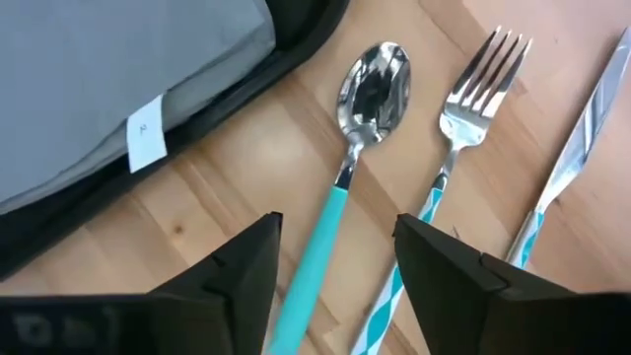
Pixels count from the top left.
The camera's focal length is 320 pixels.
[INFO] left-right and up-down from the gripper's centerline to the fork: Right: 0.085m / up: 0.032m
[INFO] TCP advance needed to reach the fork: 0.097m
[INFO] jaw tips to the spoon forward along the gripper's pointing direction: 0.091m
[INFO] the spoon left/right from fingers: Right: 0.025m
